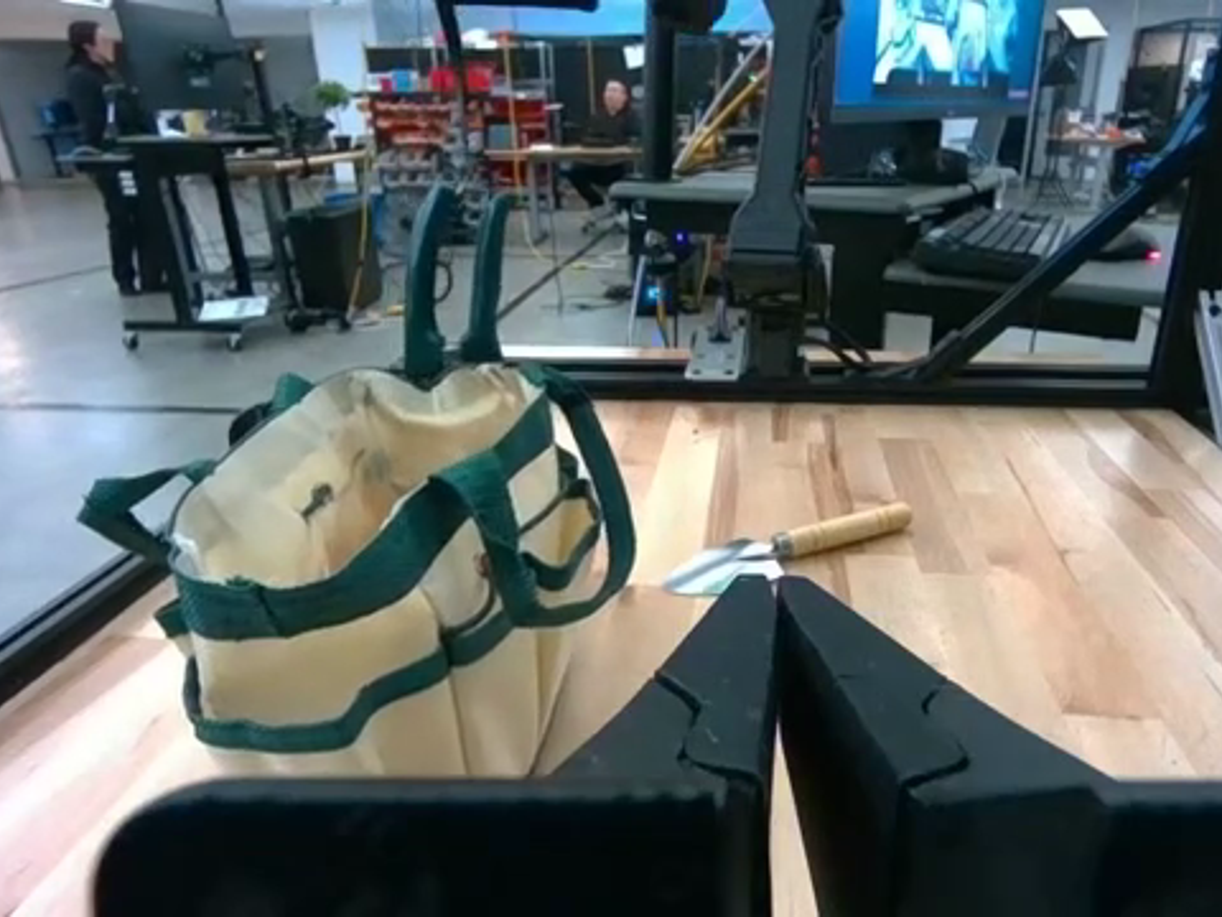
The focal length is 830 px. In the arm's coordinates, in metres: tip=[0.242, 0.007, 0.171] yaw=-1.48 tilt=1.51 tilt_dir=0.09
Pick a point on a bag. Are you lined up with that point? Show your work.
Bag: at (372, 574)
Spot straight below the gripper: below the image
Gap right in the image ≈ -0.103 m
Gap up in the image ≈ 0.107 m
Image right, in the arm's axes = (cos(yaw), sin(yaw)) = (cos(-1.48), sin(-1.48)) = (0.091, -0.996)
Image up, in the arm's axes = (-sin(yaw), cos(yaw)) = (0.996, 0.091)
Move = gap right × image right + gap up × image up = -0.103 × (0.091, -0.996) + 0.107 × (0.996, 0.091) = (0.097, 0.112) m
New position = tip + move = (0.242, 0.007) + (0.097, 0.112) = (0.339, 0.119) m
Length of the move = √(0.097² + 0.112²) = 0.148 m
Lined up (within 0.02 m)? 0.148 ≥ 0.02, so no
